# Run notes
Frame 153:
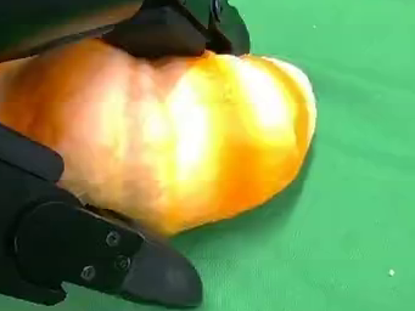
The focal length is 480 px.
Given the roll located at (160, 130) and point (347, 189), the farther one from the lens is point (347, 189).
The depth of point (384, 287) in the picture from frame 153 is 15.2 cm.
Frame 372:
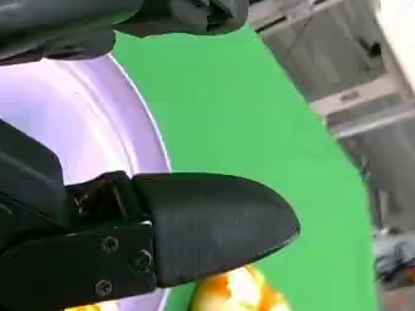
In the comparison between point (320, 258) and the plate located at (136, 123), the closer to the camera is the plate located at (136, 123).
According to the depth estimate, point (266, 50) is 56.6 cm from the camera.
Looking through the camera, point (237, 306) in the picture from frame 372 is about 30.7 cm away.
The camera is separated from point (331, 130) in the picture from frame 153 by 18.3 cm.
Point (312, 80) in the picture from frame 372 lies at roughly 279.2 cm from the camera.
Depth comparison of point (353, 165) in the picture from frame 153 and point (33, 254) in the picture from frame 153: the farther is point (353, 165) in the picture from frame 153.
